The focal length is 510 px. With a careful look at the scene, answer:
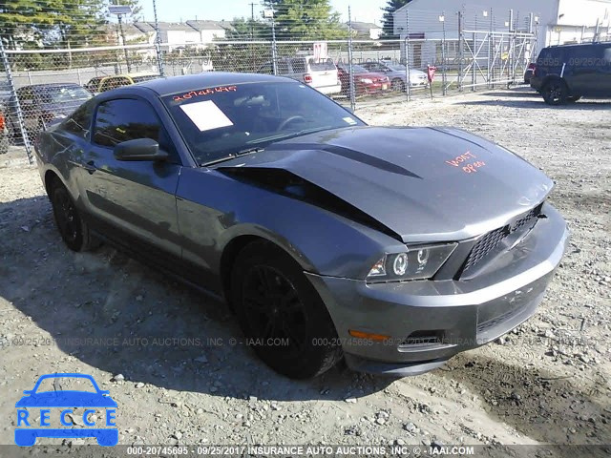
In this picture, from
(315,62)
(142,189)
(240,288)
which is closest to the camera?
(240,288)

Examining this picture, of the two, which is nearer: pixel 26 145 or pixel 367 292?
pixel 367 292

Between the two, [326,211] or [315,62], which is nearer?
[326,211]

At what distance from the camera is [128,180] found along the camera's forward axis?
365 cm

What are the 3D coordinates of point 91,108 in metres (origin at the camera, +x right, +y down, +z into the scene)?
(-1.88, -1.06, 4.50)

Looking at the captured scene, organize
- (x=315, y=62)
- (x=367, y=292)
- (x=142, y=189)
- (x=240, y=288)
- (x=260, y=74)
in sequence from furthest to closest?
(x=315, y=62) → (x=260, y=74) → (x=142, y=189) → (x=240, y=288) → (x=367, y=292)

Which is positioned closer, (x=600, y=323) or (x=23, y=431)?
(x=23, y=431)

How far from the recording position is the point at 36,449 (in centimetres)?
256

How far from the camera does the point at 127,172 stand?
3662 mm

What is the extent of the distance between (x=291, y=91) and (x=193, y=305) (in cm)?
185

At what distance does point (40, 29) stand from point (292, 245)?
21.3m

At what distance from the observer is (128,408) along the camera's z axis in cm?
281

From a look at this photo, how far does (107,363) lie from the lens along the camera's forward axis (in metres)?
3.24

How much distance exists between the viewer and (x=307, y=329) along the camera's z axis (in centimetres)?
262

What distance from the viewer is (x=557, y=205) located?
5691mm

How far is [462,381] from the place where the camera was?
2865 millimetres

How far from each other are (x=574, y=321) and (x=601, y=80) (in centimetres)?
1400

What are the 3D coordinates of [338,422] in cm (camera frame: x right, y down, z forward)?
(17, 99, 261)

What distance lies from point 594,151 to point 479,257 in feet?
23.8

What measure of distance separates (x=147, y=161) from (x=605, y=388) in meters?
3.07

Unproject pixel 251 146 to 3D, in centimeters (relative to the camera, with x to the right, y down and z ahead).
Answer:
(-36, -55, 339)

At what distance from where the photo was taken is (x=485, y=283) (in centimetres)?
243

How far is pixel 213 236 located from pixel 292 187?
60 cm
